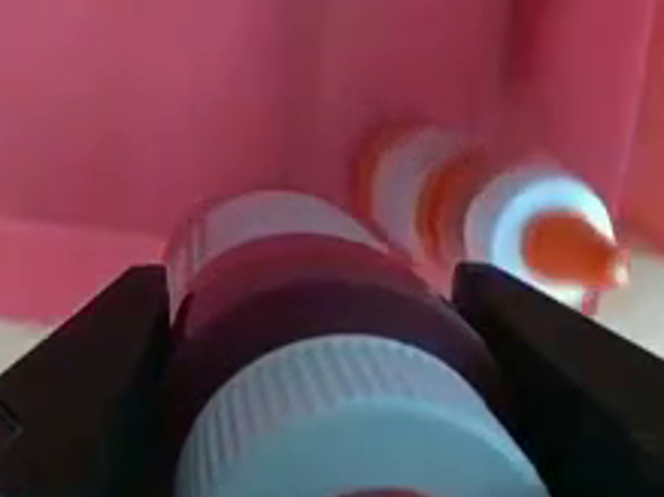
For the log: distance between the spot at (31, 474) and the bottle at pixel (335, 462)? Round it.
~2 centimeters
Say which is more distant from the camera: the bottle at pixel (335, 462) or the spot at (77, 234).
The spot at (77, 234)
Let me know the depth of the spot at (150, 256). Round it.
~28 centimeters
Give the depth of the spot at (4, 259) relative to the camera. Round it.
~27 centimeters
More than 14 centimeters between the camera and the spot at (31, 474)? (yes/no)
No
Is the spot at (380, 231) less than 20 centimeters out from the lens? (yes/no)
No
